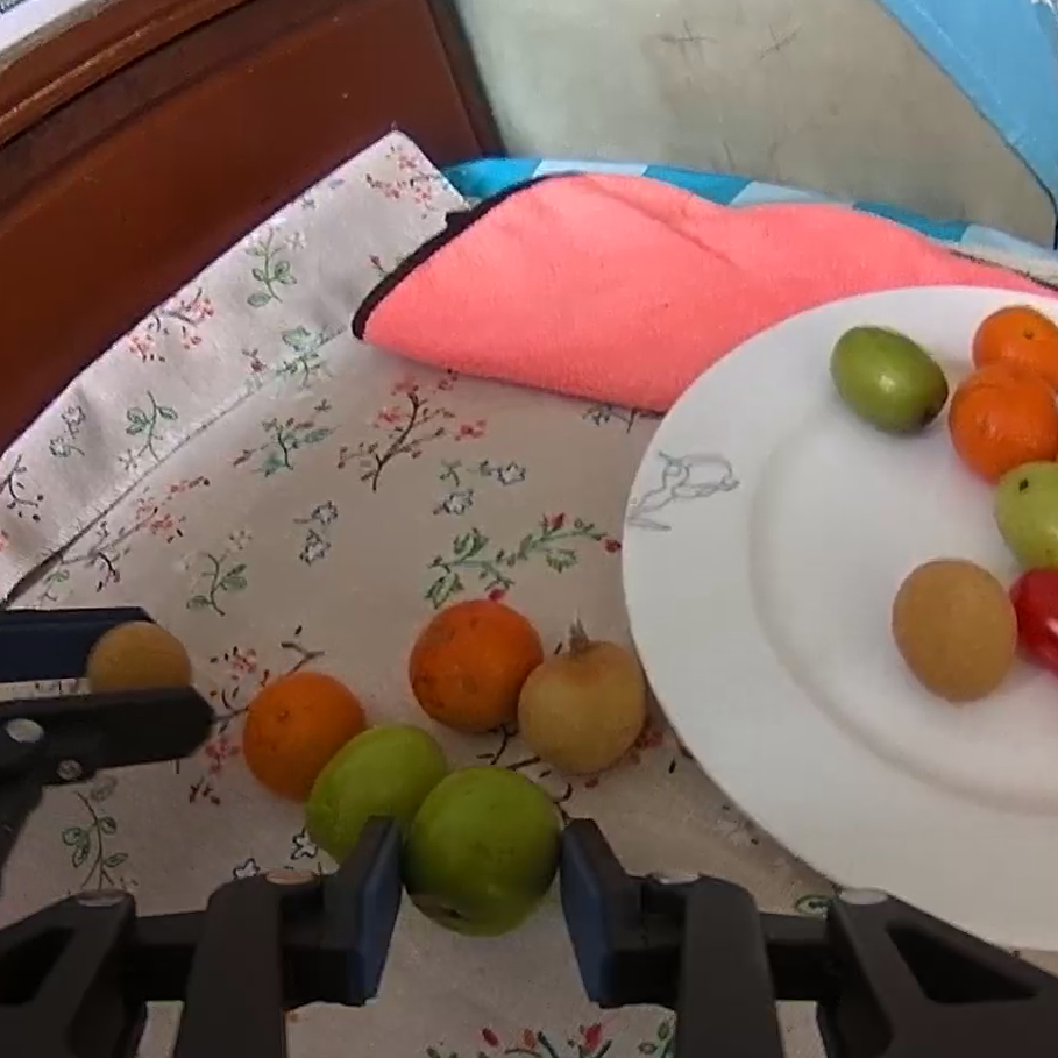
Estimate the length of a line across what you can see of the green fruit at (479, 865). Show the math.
True span ~ 2.8 cm
Edges: (466, 932), (499, 768)
Span in the image = sqrt((499 - 466)**2 + (932 - 768)**2) = 167 px
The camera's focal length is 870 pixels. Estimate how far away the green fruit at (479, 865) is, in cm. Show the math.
Depth = focal length * true span / span in the image = 870 * 2.8 / 167 = 14.6 cm
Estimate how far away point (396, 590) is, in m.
0.250
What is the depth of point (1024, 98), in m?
0.242
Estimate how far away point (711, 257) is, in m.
0.268
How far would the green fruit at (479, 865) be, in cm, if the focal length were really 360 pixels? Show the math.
Depth = focal length * true span / span in the image = 360 * 2.8 / 167 = 6.0 cm
